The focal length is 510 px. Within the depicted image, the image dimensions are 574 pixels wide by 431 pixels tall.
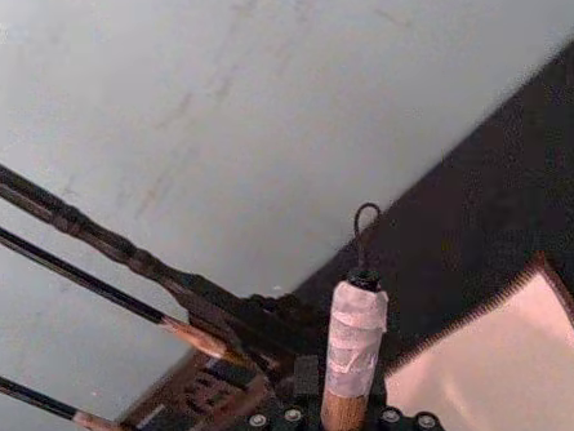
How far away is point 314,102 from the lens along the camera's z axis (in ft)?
1.23

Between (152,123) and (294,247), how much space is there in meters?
0.16

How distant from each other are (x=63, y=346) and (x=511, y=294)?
1.600 feet

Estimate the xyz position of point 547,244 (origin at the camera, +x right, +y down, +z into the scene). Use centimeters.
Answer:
(13.6, 1.5, 25.8)

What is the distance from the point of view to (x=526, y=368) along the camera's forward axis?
0.748 feet

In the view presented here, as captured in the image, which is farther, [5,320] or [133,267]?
[5,320]

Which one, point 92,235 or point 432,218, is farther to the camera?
point 432,218

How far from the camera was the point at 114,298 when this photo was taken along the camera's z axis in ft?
0.85

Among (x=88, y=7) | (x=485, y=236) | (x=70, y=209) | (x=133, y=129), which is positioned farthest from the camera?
(x=133, y=129)

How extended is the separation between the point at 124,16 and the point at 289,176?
6.56 inches

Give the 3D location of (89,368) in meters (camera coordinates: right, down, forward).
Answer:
(-0.223, 0.174, 0.589)

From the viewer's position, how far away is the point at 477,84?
1.172 ft

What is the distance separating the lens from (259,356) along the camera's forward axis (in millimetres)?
273

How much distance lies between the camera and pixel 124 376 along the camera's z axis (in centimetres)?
59.6

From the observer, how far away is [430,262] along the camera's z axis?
334 mm

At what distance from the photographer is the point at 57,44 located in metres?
0.36

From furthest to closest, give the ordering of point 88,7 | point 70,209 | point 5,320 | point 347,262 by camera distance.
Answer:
point 5,320
point 347,262
point 88,7
point 70,209

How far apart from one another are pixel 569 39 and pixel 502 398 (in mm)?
245

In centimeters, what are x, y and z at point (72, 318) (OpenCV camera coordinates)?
(-22.2, 10.7, 53.9)

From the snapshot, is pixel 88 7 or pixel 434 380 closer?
pixel 434 380

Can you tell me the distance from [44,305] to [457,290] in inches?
16.53

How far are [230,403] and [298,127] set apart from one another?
20.2 cm

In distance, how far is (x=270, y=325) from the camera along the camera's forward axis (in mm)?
287
